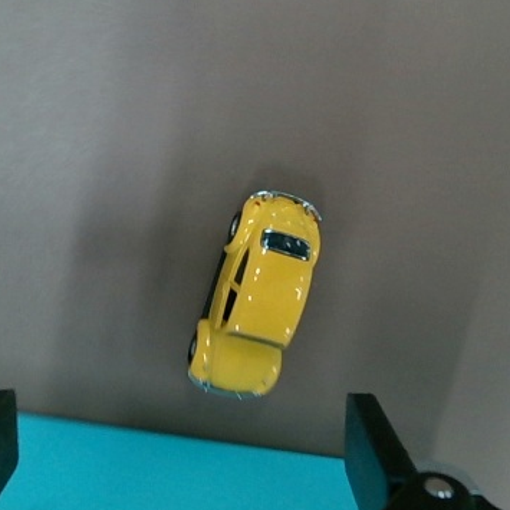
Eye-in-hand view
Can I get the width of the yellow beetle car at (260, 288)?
Around 4.7 cm across.
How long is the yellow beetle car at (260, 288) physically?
I'd say 10.6 cm.
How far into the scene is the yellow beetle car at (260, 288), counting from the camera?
Looks like 26.3 cm.
